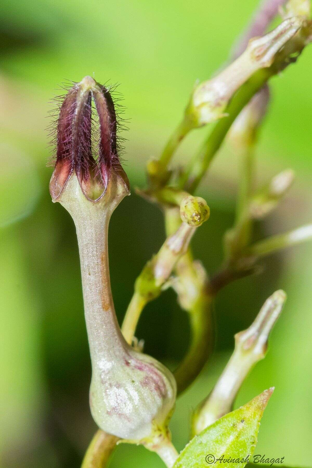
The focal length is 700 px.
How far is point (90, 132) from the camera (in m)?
0.056
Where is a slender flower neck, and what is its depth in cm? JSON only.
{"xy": [96, 265], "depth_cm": 5.6}
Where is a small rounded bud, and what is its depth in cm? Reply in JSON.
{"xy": [194, 210], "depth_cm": 5.5}
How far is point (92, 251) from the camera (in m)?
0.056
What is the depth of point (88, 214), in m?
0.055
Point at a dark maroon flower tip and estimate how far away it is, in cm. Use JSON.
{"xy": [86, 141], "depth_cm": 5.6}
